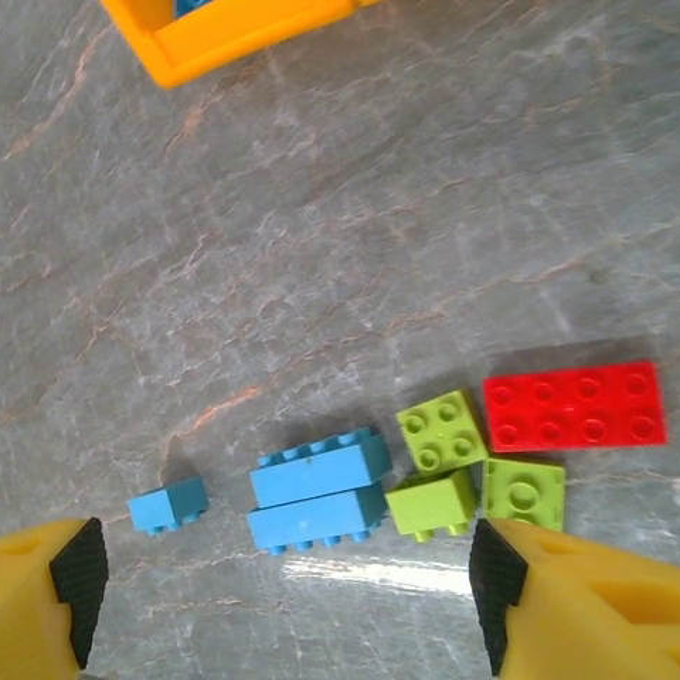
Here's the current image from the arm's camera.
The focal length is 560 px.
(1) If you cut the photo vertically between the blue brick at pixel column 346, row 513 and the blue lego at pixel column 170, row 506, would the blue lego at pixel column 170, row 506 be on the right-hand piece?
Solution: No
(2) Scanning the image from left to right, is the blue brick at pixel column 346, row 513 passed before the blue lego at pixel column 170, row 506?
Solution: No
